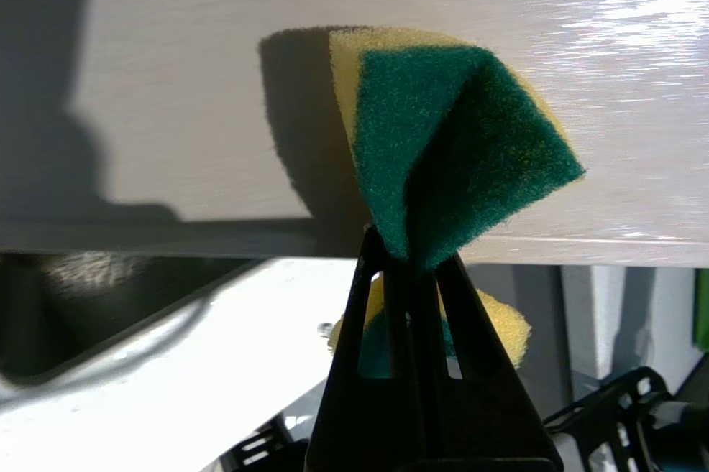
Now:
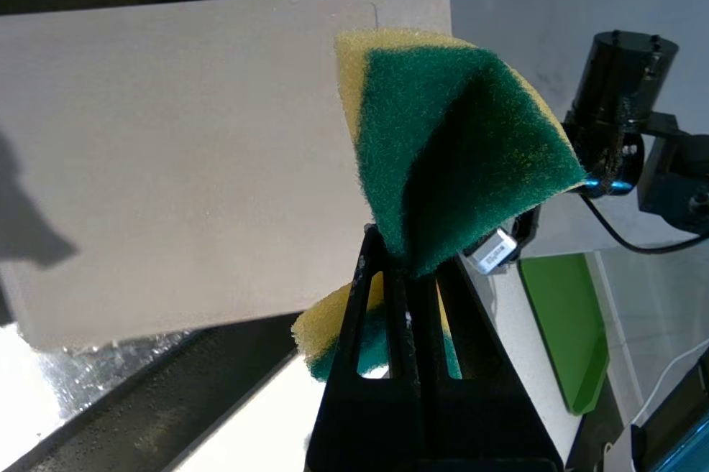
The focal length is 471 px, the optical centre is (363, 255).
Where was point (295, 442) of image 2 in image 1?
hidden
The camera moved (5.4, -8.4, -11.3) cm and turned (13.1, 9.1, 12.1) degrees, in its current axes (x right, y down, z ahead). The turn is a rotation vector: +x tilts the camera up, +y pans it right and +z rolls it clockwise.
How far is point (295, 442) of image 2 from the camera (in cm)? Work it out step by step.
Same point in image 1: hidden, so can't triangulate
Depth by eye ~ 45.7 cm
